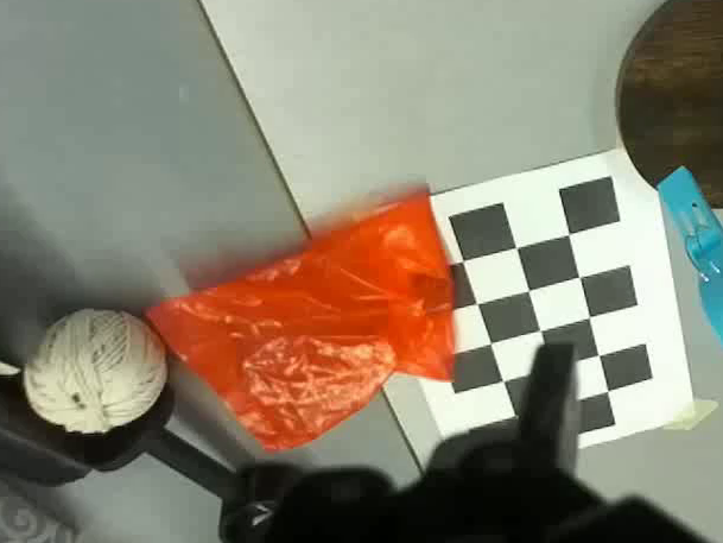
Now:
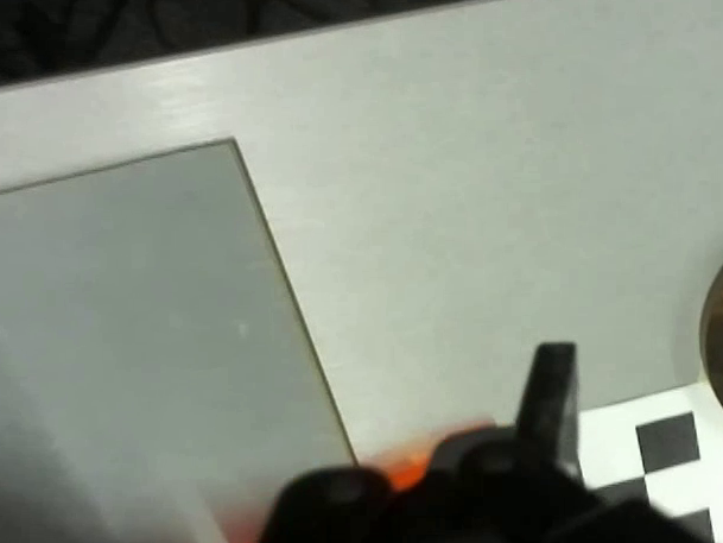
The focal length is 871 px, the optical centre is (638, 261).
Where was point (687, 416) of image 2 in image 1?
[606, 180]
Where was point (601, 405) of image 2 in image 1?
[527, 170]
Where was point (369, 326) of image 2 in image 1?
[303, 91]
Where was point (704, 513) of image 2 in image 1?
[625, 270]
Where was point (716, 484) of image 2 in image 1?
[636, 243]
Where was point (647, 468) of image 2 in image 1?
[571, 228]
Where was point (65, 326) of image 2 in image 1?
[15, 87]
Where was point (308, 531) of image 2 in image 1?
on the gripper
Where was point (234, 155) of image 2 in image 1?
out of view
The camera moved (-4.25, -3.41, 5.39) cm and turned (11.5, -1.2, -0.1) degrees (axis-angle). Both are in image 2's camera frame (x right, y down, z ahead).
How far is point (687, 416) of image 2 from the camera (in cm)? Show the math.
Same point in image 1: (606, 180)
Lens distortion: small
Without the rotation = (606, 180) rotated by (-11.5, 1.2, 0.1) degrees = (624, 355)
Parallax in x = 624 - 687 = -63 px
Pixels from centre = 624 - 638 = -14 px
Depth = (focal length × move right - pixels from centre × move ahead) / parallax = (871 × (-4.25) - (-14) × 5.39) / (-63) = (-3701.75 - (-75.46)) / (-63) = -3626.29 / (-63) = 57.6 cm
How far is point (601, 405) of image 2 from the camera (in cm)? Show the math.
Same point in image 1: (527, 170)
Lens distortion: small
Without the rotation = (527, 170) rotated by (-11.5, 1.2, 0.1) degrees = (546, 345)
Parallax in y = 345 - 405 = -60 px
Pixels from centre = 345 - 261 = 84 px
Depth = (focal length × move down - pixels from centre × move ahead) / parallax = (871 × (-3.41) - 84 × 5.39) / (-60) = (-2970.11 - 452.76) / (-60) = -3422.87 / (-60) = 57.0 cm
